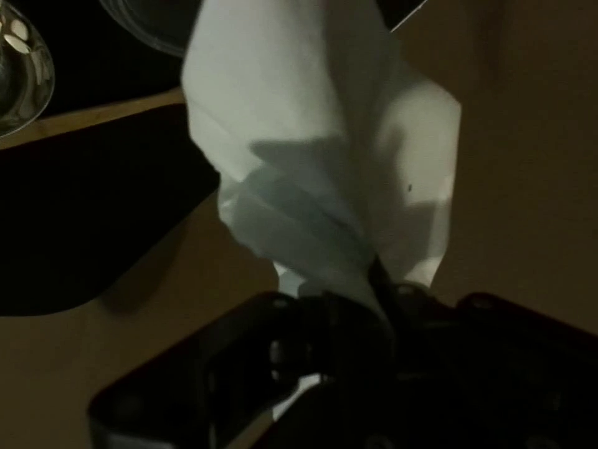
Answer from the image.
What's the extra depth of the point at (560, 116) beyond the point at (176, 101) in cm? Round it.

around 6cm

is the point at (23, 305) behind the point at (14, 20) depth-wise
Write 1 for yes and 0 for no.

1

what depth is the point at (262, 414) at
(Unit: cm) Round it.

around 11cm

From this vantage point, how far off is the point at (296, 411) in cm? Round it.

around 9cm

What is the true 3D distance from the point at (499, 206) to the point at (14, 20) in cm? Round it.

around 43cm

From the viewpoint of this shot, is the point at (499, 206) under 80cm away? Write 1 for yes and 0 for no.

1

